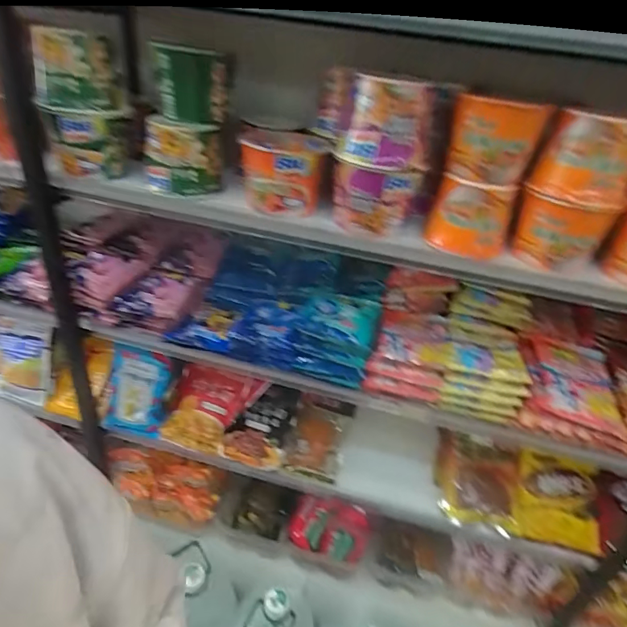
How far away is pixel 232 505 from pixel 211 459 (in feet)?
0.846

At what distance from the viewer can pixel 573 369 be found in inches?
30.08

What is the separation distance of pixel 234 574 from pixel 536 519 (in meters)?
0.827

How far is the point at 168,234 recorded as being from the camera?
1.065m

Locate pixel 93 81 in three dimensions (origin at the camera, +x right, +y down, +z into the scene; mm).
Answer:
(-385, -406, 774)

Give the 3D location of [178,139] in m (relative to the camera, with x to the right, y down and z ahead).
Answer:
(-0.221, -0.285, 0.727)

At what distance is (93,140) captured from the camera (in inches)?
29.36

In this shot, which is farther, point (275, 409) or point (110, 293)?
point (275, 409)

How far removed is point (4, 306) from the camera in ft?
3.197

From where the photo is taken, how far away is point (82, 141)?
749mm

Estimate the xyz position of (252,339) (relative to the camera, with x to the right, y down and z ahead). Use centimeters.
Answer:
(-11.3, 4.9, 81.7)

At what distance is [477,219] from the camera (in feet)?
2.134

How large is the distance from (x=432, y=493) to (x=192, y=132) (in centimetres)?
89.3

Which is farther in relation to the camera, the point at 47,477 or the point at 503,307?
the point at 503,307

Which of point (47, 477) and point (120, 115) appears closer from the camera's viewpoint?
point (47, 477)

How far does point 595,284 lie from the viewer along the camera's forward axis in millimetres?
653

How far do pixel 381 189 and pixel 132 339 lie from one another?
0.598 metres

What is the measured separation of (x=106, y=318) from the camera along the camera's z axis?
0.901 m

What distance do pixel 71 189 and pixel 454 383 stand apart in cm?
75.4

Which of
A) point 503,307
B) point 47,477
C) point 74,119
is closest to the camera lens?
point 47,477

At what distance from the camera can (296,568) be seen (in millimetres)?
1192

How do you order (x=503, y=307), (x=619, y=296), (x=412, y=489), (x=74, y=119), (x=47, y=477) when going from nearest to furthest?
(x=47, y=477) < (x=619, y=296) < (x=74, y=119) < (x=503, y=307) < (x=412, y=489)

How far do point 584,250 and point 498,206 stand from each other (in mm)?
135
